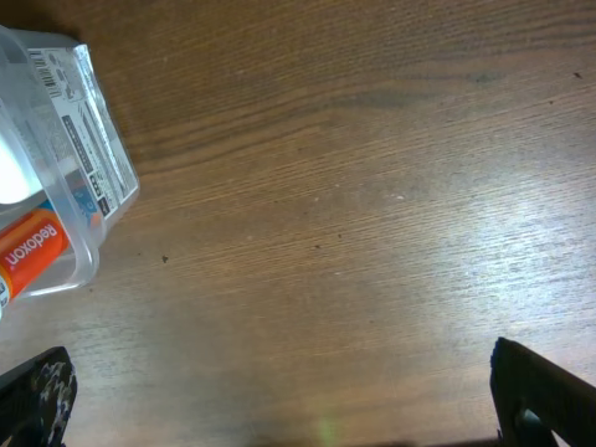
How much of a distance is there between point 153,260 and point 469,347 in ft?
0.85

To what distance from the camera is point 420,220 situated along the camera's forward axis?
0.933 ft

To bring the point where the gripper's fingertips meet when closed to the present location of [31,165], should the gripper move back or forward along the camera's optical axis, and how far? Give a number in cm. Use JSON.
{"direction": "forward", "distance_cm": 7.2}

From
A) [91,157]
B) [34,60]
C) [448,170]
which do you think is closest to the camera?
[34,60]

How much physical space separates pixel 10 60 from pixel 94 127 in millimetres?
62

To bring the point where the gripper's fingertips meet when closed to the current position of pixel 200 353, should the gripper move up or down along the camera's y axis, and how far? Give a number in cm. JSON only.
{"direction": "down", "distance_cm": 7.7}

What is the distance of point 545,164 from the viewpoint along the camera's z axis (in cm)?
26.7

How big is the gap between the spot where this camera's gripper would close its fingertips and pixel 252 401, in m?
0.30

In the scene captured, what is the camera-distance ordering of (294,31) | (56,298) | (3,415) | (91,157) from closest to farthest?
1. (3,415)
2. (91,157)
3. (294,31)
4. (56,298)

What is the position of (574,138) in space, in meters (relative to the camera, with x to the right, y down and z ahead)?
(0.169, -0.052, 0.260)

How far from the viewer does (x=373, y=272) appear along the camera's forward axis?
30.3cm

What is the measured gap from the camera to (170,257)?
11.81 inches

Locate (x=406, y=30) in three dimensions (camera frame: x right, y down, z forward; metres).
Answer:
(0.062, -0.111, 0.234)

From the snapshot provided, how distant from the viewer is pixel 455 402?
357 mm

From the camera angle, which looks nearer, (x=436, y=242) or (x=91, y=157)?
(x=91, y=157)

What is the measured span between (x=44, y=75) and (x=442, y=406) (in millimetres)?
381

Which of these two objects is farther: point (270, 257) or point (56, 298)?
point (56, 298)

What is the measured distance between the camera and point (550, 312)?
1.034 ft

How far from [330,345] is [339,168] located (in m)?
0.15

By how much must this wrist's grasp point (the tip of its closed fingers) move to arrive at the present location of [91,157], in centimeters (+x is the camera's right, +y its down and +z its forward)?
(-10.5, -7.1, 11.7)

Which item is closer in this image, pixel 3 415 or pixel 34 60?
pixel 3 415

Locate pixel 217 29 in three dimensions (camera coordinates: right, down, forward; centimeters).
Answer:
(-4.7, -11.5, 23.4)

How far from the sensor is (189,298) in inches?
12.42

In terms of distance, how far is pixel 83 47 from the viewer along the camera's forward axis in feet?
0.74

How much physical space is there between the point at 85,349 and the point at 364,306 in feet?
0.80

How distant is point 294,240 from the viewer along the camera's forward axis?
0.958ft

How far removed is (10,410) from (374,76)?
0.24 m
